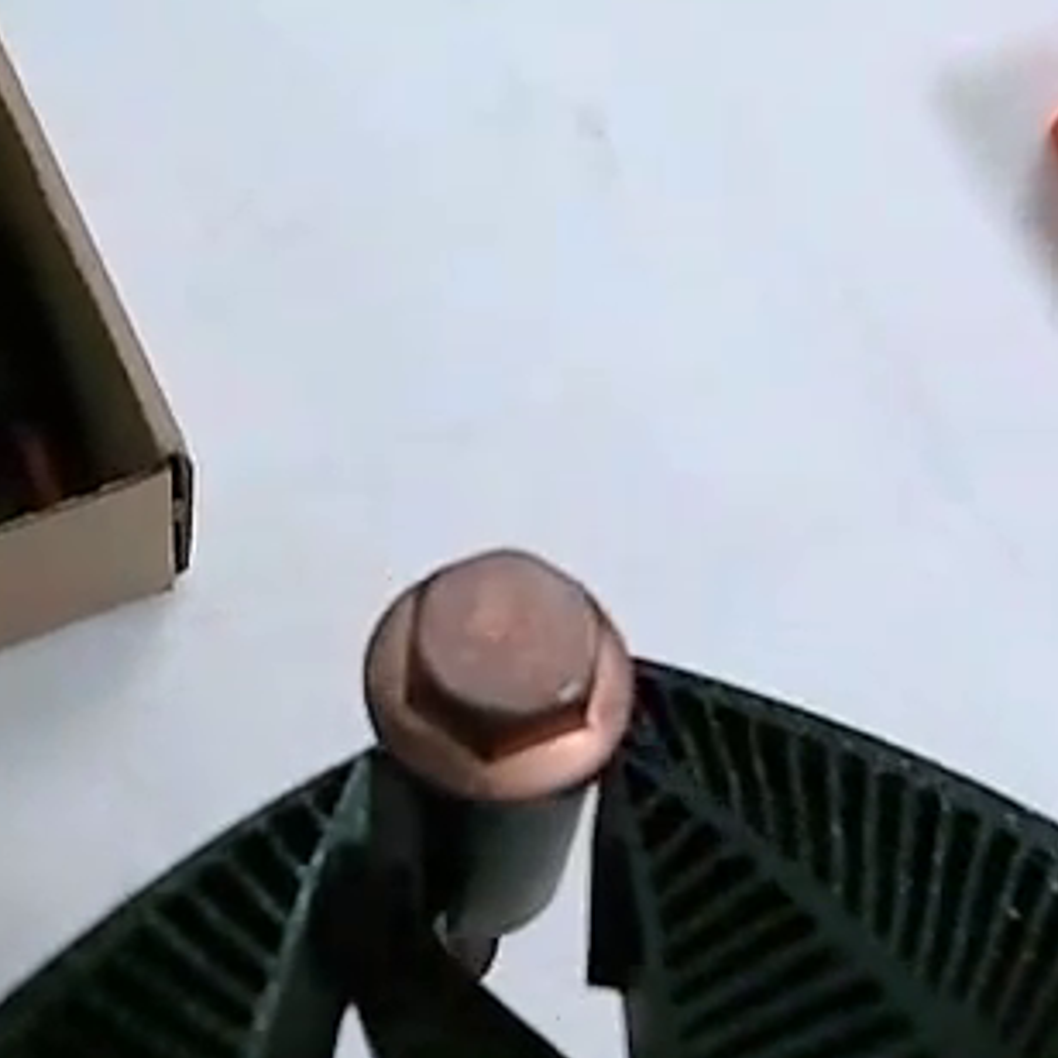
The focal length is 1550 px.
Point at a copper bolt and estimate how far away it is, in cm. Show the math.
Position in the image: (496, 668)
Endpoints: (407, 591), (592, 776)
Size in pixels = sqrt((592 - 407)^2 + (776 - 591)^2) = 262 px
Physical size ≈ 2.0 cm
Depth = focal length * physical size / size in pixels = 1550 * 2.0 / 262 = 11.8 cm
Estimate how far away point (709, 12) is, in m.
0.39
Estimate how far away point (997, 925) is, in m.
0.12
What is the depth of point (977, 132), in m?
0.39
